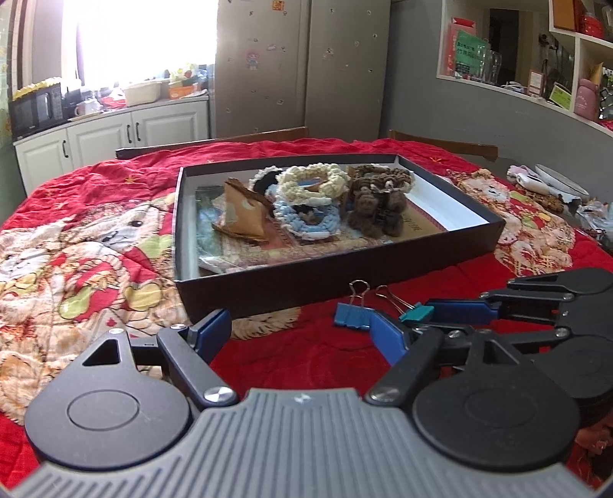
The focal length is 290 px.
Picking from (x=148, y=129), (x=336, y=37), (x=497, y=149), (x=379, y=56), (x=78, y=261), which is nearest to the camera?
(x=78, y=261)

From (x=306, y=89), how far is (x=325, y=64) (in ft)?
0.552

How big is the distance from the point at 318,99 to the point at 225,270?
1.328 metres

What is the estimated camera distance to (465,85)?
3.204 feet

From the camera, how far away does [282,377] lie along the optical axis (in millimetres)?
153

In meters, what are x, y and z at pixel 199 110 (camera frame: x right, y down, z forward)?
(-0.597, -0.764, 1.442)

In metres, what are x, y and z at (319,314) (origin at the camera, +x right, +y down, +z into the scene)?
(0.011, 0.050, 0.196)

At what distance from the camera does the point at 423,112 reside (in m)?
1.252

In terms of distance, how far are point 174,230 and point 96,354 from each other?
0.140 metres

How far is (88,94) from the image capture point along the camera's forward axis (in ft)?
4.207

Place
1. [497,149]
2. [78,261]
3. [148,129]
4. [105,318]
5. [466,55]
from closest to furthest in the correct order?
1. [105,318]
2. [78,261]
3. [497,149]
4. [466,55]
5. [148,129]

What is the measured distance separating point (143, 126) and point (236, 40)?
75.0 centimetres

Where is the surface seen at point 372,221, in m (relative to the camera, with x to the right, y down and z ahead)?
(0.065, -0.021, 0.264)

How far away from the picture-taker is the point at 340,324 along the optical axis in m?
0.188

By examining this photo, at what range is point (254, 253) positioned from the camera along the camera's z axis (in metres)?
0.241

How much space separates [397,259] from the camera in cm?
21.0

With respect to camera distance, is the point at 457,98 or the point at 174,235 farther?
the point at 457,98

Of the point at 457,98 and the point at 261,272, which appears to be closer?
the point at 261,272

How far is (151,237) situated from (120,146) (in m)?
1.542

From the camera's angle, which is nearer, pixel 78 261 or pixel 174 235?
pixel 174 235

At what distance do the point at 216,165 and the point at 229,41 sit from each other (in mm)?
1069

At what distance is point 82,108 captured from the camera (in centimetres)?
121.1

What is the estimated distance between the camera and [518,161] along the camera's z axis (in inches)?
32.87
